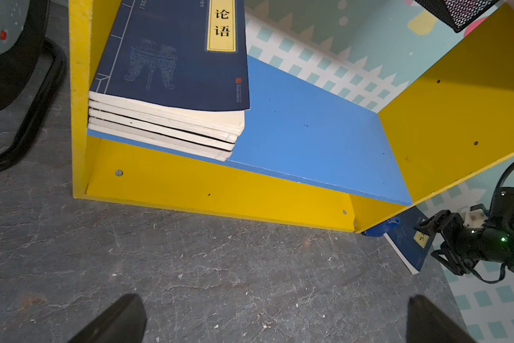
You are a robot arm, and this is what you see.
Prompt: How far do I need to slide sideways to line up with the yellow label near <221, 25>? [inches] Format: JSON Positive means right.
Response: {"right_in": -2.2}

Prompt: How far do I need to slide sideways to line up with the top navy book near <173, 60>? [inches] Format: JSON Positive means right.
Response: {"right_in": -3.7}

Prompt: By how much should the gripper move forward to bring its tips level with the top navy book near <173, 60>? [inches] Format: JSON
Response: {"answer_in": 8.2}

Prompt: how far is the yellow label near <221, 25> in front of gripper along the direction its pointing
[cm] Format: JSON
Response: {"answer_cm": 26.8}

